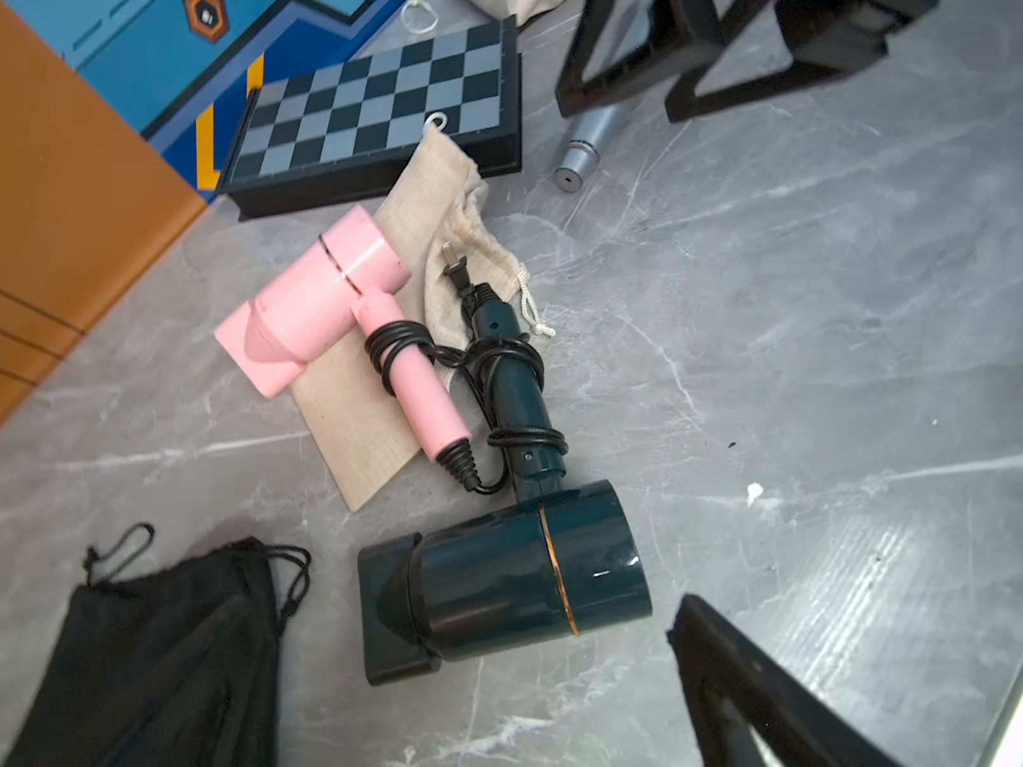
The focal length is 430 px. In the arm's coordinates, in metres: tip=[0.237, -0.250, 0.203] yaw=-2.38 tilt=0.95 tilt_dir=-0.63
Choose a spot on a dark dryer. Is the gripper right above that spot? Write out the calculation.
Dark dryer: at (516, 571)
Going straight down, the gripper lands at: (531, 612)
Error right in the picture ≈ -0.005 m
Error up in the picture ≈ 0.016 m
Picture right, in the arm's axes = (cos(yaw), sin(yaw)) = (cos(-2.38), sin(-2.38)) = (-0.724, -0.690)
Picture up, in the arm's axes = (-sin(yaw), cos(yaw)) = (0.690, -0.724)
Move = error right × picture right + error up × picture up = -0.005 × (-0.724, -0.690) + 0.016 × (0.690, -0.724) = (0.015, -0.008) m
New position = tip + move = (0.237, -0.250) + (0.015, -0.008) = (0.252, -0.258) m
Length of the move = √(0.015² + (-0.008)²) = 0.017 m
Lined up (within 0.02 m)? 0.017 < 0.02, so yes
